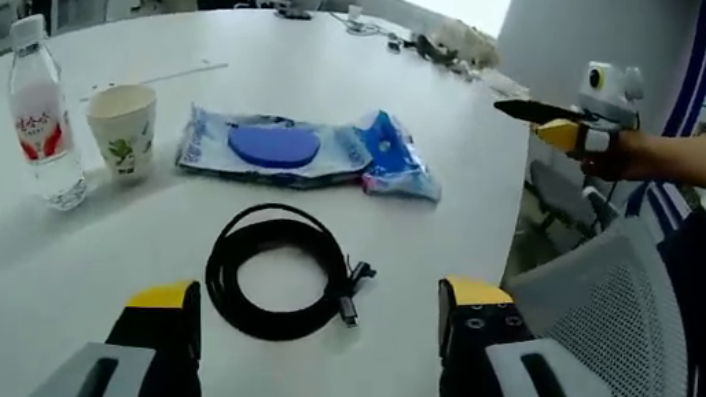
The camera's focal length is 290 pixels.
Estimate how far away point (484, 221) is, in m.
0.32
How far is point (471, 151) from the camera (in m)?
0.47
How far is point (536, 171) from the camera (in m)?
1.17
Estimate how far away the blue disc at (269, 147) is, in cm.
33.9
